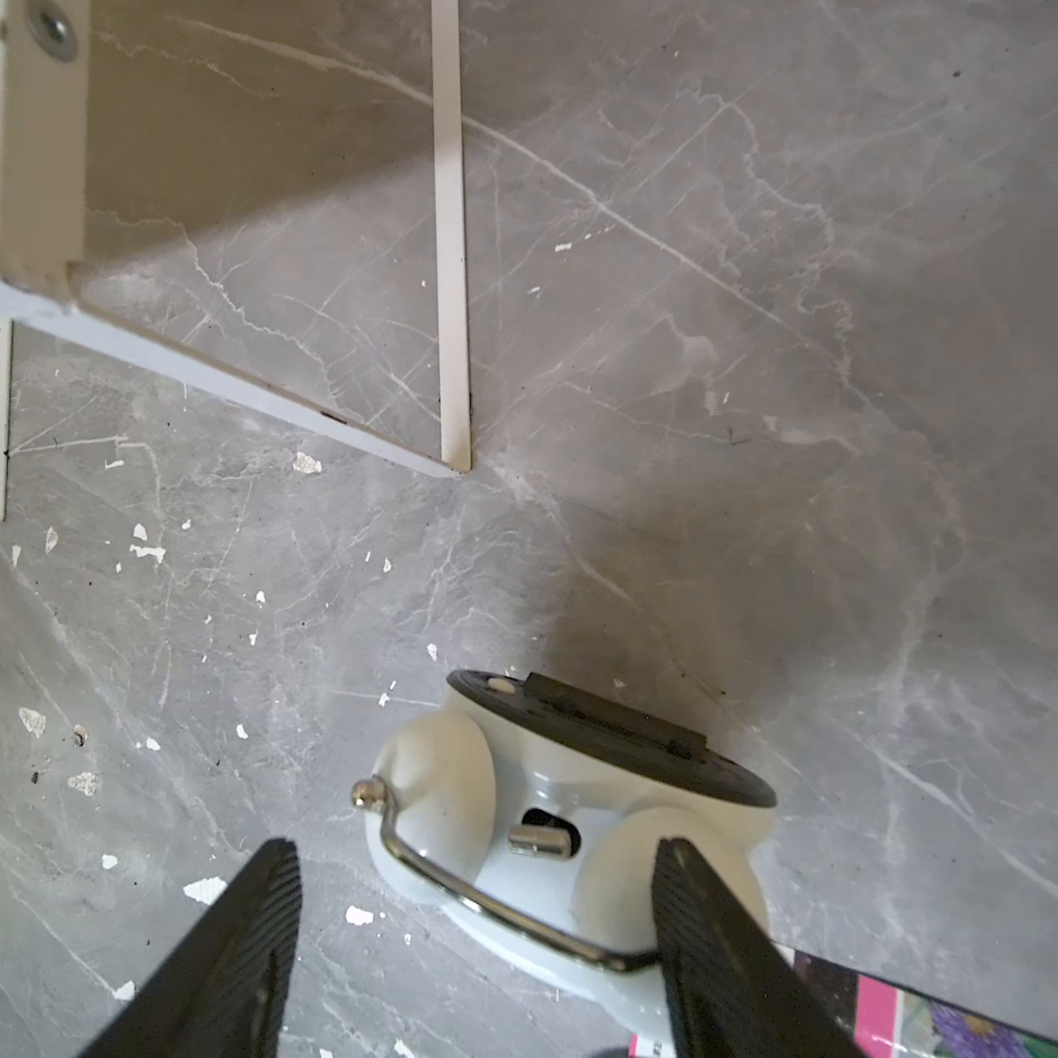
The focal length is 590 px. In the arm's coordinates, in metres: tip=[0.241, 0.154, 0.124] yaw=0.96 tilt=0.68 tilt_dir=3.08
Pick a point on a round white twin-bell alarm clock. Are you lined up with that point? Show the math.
Round white twin-bell alarm clock: pixel (559, 778)
Spot straight below the gripper: (499, 837)
Error right in the picture ≈ 0.010 m
Error up in the picture ≈ 0.009 m
Picture right, in the arm's axes = (cos(yaw), sin(yaw)) = (cos(0.96), sin(0.96)) = (0.574, 0.819)
Picture up, in the arm's axes = (-sin(yaw), cos(yaw)) = (-0.819, 0.574)
Move = error right · picture right + error up · picture up = 0.010 · (0.574, 0.819) + 0.009 · (-0.819, 0.574) = (-0.002, 0.013) m
Goal = tip + move = (0.241, 0.154) + (-0.002, 0.013) = (0.239, 0.167) m
Length of the move = √((-0.002)² + 0.013²) = 0.013 m
Lined up (within 0.02 m)? 0.013 < 0.02, so yes
